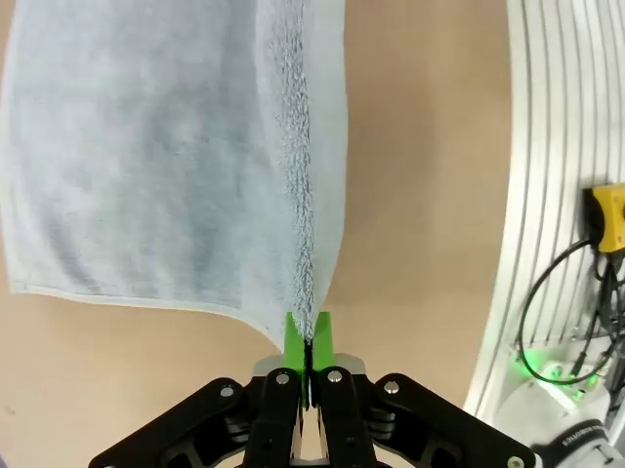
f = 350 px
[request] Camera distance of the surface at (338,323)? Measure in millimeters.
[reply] Approximately 244 millimeters.
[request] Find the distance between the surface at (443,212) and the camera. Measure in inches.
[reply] About 8.9 inches.
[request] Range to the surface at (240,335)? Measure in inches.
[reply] 9.7 inches, roughly.
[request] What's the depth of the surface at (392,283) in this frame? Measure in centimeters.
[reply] Depth: 23.7 centimeters.
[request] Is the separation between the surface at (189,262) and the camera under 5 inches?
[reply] no
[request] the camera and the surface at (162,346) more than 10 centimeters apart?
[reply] yes
